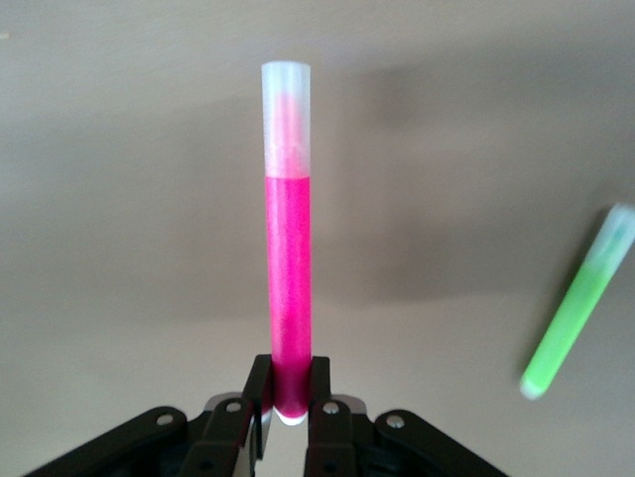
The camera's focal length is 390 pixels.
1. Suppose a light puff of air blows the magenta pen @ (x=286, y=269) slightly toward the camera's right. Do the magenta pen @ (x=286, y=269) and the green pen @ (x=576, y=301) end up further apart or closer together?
Closer together.
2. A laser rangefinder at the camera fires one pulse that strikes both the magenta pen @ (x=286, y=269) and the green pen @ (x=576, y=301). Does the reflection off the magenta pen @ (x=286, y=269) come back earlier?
Yes.
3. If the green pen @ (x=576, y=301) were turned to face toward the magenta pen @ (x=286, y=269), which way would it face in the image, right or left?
Left.
